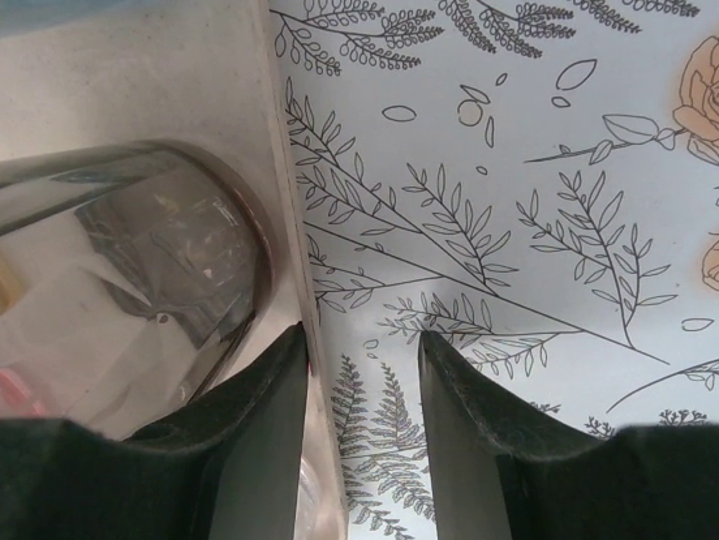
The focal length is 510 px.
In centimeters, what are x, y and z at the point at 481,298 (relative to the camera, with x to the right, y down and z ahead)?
(3.3, 0.8, 13.9)

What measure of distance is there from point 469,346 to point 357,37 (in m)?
0.087

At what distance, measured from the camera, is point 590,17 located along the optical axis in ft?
0.340

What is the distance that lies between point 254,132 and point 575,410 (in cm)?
11.9

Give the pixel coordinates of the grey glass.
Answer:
(123, 277)

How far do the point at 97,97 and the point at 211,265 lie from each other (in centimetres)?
5.4

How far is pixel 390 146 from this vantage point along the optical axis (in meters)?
0.126

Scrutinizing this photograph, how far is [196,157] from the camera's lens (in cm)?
13.7

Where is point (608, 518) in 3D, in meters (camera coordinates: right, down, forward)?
(0.019, 0.019, 0.039)

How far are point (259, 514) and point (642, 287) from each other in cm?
10.4

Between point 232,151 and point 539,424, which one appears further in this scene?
point 232,151

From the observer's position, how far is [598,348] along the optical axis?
137 mm

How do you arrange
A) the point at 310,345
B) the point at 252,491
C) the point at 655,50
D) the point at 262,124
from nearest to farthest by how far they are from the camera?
the point at 252,491 → the point at 655,50 → the point at 262,124 → the point at 310,345

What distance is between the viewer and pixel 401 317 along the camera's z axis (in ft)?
0.485

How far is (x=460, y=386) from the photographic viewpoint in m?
0.098

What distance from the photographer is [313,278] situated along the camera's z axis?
149mm

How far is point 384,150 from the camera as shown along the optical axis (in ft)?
0.417

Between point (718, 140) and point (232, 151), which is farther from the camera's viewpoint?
point (232, 151)
